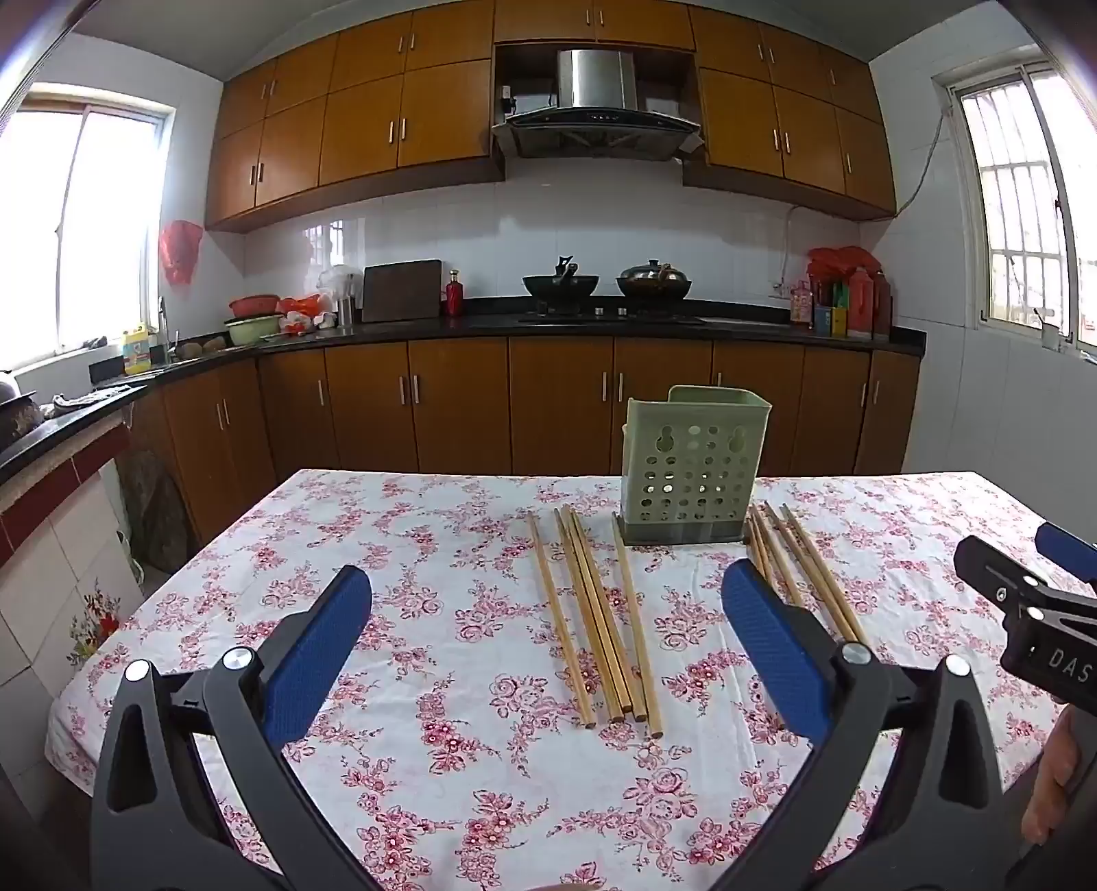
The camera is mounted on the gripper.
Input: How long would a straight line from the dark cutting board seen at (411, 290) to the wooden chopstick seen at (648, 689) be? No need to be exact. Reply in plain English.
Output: Close to 2015 mm.
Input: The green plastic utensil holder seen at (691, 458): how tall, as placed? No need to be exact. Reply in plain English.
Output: I'd say 138 mm.
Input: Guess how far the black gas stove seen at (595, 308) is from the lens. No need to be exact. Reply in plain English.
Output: That's 1707 mm.
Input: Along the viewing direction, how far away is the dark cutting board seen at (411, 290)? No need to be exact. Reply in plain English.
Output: 1878 mm or so.
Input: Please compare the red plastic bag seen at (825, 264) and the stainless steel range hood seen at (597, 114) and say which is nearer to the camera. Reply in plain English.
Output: Looks like the stainless steel range hood.
